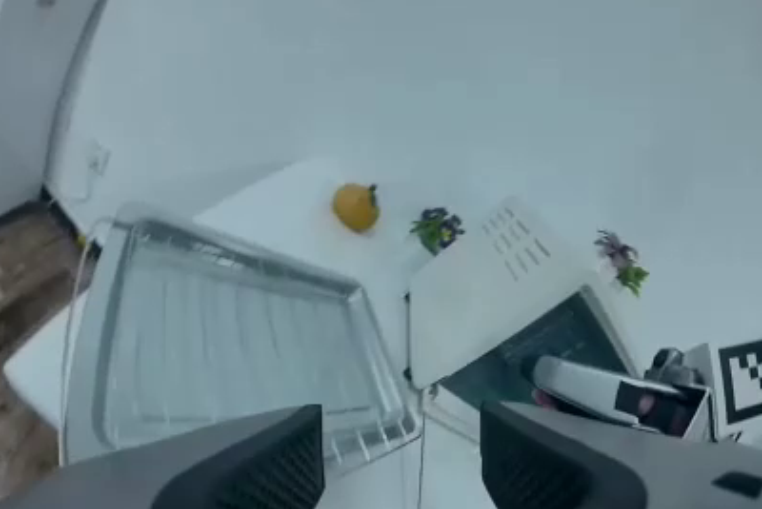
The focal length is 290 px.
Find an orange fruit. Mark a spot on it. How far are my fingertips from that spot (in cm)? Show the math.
Where the fingertips would meet: at (422, 400), depth: about 11.0 cm
Orange fruit: at (353, 208), depth: about 53.7 cm
Forward = object depth - fingertip depth = 53.7 - 11.0 = 42.7 cm
Right of the fingertips: about -10.1 cm
Down from the fingertips: about -16.8 cm
Total distance = sqrt(forward^2 + right^2 + down^2) = sqrt(42.7^2 + (-10.1)^2 + (-16.8)^2) = 47.0 cm
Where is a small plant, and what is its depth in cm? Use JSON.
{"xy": [435, 231], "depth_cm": 61.0}
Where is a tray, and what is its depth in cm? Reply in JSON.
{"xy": [225, 342], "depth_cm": 22.3}
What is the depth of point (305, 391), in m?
0.255
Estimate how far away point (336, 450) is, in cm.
22.6
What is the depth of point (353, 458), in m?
0.235
